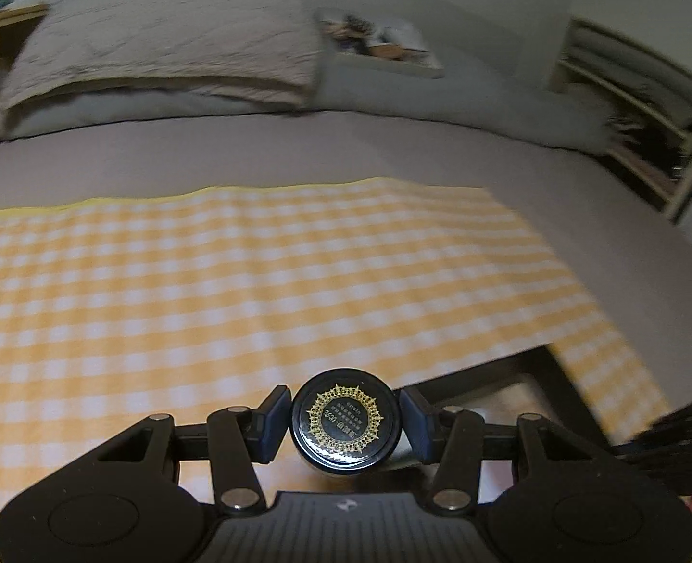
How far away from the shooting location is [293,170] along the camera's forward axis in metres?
0.553

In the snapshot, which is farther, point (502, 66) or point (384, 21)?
point (502, 66)

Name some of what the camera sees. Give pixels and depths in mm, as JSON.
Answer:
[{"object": "small round black jar", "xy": [346, 421], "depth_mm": 122}, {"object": "picture book", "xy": [381, 41], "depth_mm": 845}, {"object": "pillow", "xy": [164, 46], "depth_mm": 526}, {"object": "yellow checked cloth", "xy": [251, 287], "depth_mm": 353}, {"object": "grey bed", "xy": [299, 152], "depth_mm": 604}]

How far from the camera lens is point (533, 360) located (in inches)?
11.52

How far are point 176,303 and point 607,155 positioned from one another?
1617mm

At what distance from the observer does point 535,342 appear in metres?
0.374

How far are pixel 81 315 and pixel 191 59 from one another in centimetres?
55.9

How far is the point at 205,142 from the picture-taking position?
22.86 inches

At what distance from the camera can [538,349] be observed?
11.05 inches

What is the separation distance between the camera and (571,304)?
1.484 ft

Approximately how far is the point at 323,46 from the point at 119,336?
79.4 cm

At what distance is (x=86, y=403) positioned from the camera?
21.5 centimetres

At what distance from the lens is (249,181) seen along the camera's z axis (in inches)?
19.70

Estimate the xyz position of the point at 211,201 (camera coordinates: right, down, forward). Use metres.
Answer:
(-0.173, -0.105, 0.433)

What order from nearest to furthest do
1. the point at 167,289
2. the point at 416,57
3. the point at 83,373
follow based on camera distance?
1. the point at 83,373
2. the point at 167,289
3. the point at 416,57

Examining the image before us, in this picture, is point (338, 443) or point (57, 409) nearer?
point (338, 443)

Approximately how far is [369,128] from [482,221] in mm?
373

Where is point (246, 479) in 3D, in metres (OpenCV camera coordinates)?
(-0.021, 0.041, 0.065)
